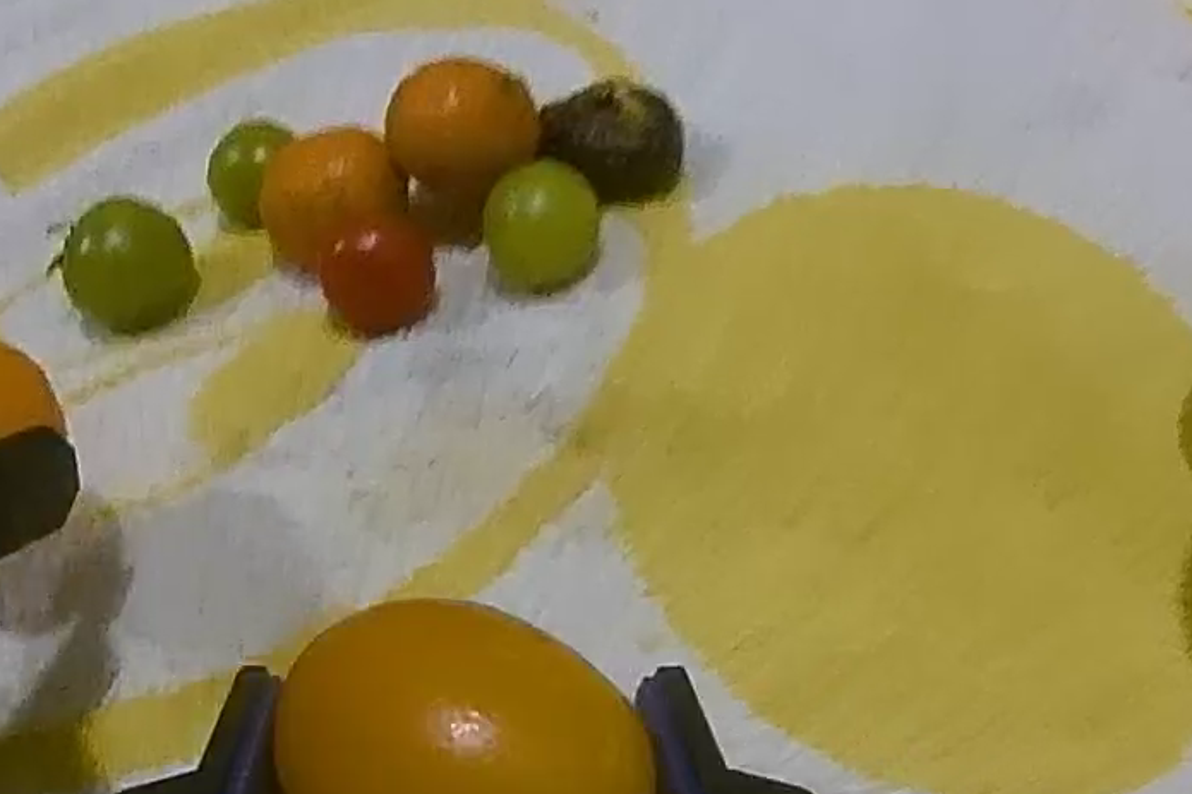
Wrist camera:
If I crop a thin strip at a time from the left side, which of the dark brown fruit @ (621, 134) or the red tomato @ (374, 266) stays in the picture longer?
[A] the dark brown fruit [B] the red tomato
Answer: [A] the dark brown fruit
If this photo were printed on clear film and viewed from the front, would the red tomato @ (374, 266) be on the left or right of the dark brown fruit @ (621, 134)?
[A] left [B] right
Answer: [A] left
